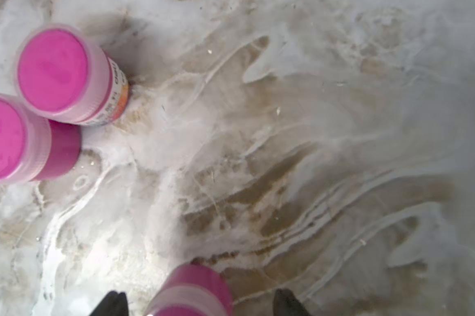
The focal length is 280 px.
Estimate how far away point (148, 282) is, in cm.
12.8
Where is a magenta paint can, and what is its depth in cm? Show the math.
Position in the image: (13, 146)
Edge pixels: (19, 99), (19, 181)
Span in pixels = 181 - 99 = 82 px
Real span ~ 3.0 cm
Depth = focal length * real span / span in pixels = 280 * 3.0 / 82 = 10.2 cm
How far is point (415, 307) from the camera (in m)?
0.112
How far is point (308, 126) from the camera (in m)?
0.121
